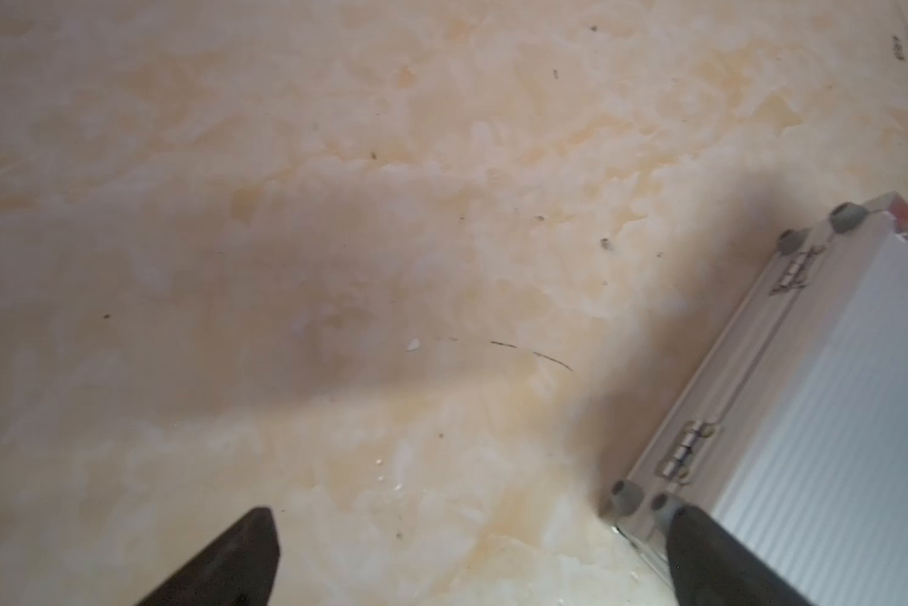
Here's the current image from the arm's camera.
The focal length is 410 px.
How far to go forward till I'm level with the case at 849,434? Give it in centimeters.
About 7.0 cm.
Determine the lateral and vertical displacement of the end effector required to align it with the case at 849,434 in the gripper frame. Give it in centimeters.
Move 16.6 cm to the right and 4.0 cm down.
